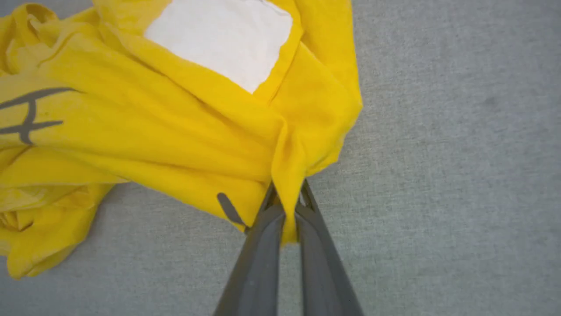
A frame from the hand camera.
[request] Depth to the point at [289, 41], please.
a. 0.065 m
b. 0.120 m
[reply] b
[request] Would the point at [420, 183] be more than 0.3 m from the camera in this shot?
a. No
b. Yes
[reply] a
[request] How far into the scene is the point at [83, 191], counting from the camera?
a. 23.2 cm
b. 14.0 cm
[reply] b
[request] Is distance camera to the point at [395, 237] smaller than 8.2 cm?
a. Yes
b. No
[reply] b
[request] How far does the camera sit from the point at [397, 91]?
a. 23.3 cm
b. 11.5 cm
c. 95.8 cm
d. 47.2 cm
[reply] b
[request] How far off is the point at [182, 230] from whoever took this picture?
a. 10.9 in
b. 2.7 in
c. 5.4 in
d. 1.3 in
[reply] c
